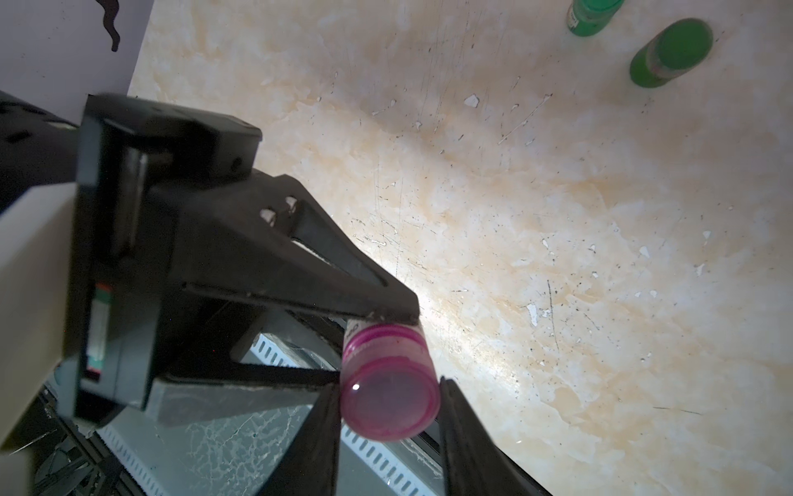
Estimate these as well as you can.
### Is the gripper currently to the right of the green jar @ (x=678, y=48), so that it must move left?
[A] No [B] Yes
A

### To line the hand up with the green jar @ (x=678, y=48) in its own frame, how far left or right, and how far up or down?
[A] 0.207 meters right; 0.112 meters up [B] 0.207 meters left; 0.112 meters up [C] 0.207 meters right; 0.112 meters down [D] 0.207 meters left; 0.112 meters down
A

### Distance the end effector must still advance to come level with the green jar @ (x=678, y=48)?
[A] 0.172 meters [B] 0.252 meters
A

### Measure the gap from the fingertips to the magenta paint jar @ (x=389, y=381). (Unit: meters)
0.010 meters

